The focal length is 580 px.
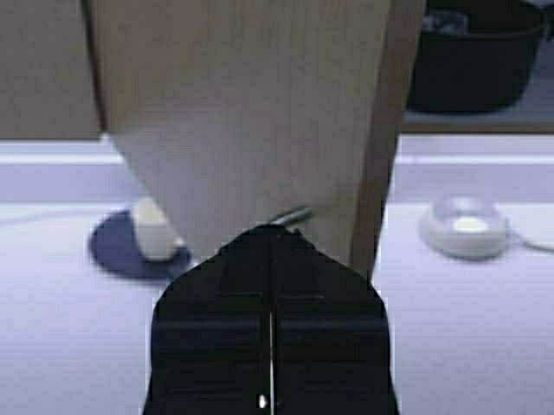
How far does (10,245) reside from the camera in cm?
98.8

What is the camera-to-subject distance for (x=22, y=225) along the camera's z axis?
40.67 inches

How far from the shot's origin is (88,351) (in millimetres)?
803

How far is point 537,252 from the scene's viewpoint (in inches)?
39.20

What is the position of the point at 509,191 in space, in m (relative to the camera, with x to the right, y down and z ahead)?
(0.426, -0.059, 1.059)

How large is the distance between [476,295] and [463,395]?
20.2 cm

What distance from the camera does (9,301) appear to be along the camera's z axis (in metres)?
0.879

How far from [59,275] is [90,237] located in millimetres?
94

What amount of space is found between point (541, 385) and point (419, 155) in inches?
17.02

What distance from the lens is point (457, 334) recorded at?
0.840 meters

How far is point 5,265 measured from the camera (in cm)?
94.5

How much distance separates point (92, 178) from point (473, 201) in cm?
68.1

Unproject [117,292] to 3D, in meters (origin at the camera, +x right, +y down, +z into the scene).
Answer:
(-0.252, 0.109, 0.898)

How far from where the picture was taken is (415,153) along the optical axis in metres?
1.014

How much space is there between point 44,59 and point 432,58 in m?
0.399

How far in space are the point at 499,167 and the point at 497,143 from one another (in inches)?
1.99

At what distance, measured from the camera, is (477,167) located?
1.031 meters

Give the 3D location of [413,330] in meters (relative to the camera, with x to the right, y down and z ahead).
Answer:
(0.198, 0.159, 0.845)
